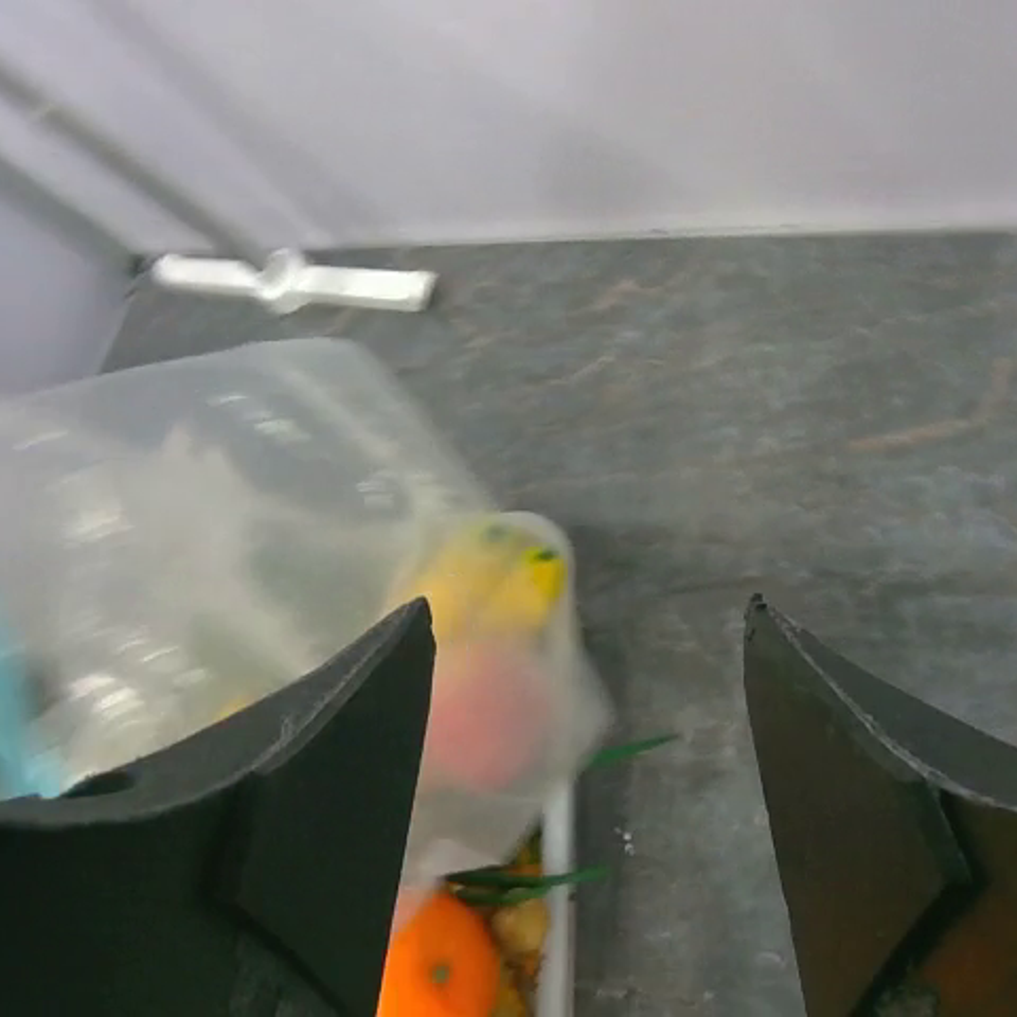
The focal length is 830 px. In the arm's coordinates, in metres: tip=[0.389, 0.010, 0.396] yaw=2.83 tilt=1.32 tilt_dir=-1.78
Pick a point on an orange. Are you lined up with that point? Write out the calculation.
Orange: pixel (437, 965)
Spot straight below the gripper: (827, 808)
Offset right in the picture ≈ -0.140 m
Offset up in the picture ≈ -0.070 m
Picture right, in the arm's axes = (cos(yaw), sin(yaw)) = (cos(2.83), sin(2.83)) = (-0.952, 0.307)
Picture up, in the arm's axes = (-sin(yaw), cos(yaw)) = (-0.307, -0.952)
Move = offset right × picture right + offset up × picture up = -0.140 × (-0.952, 0.307) + (-0.070) × (-0.307, -0.952) = (0.155, 0.024) m
New position = tip + move = (0.389, 0.010) + (0.155, 0.024) = (0.544, 0.034) m
Length of the move = √(0.155² + 0.024²) = 0.157 m
Lined up (within 0.02 m)? 0.157 ≥ 0.02, so no
